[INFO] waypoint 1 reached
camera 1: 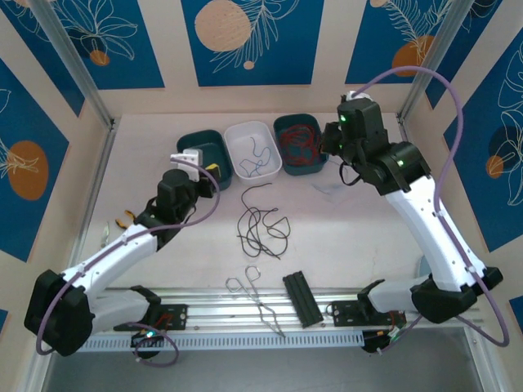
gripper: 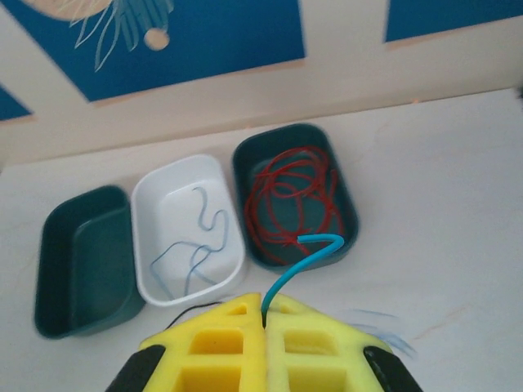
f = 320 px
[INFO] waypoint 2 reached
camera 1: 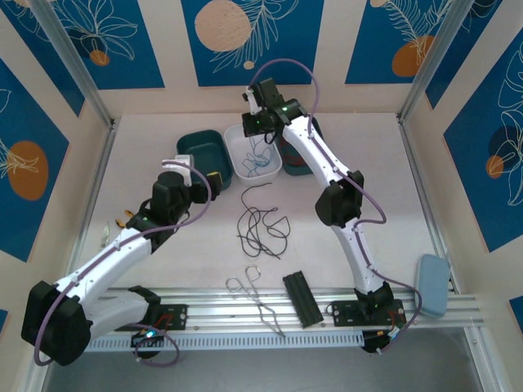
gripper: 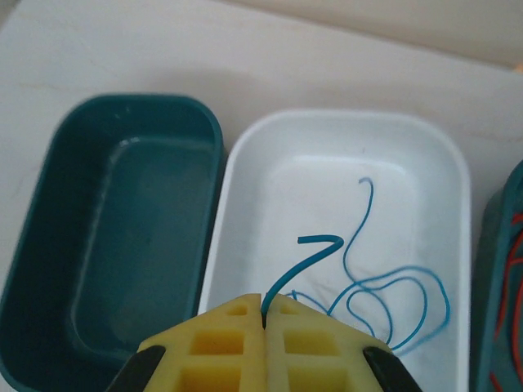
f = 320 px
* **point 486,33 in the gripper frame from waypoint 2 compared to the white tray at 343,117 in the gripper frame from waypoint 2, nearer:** The white tray at 343,117 in the gripper frame from waypoint 2.
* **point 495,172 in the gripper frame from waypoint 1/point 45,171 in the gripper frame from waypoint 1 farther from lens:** Point 45,171 in the gripper frame from waypoint 1.
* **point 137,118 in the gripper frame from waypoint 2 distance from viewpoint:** 30.5 centimetres.
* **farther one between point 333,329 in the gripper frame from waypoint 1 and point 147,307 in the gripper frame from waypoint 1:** Point 147,307 in the gripper frame from waypoint 1.
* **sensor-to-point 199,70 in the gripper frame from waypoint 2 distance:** 34.8 centimetres.
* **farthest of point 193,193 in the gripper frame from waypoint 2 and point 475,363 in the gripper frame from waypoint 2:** Point 193,193 in the gripper frame from waypoint 2.
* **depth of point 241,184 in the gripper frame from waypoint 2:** 25.3 centimetres.
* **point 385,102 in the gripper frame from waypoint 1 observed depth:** 61.7 centimetres.
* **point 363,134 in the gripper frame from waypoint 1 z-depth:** 58.6 centimetres.
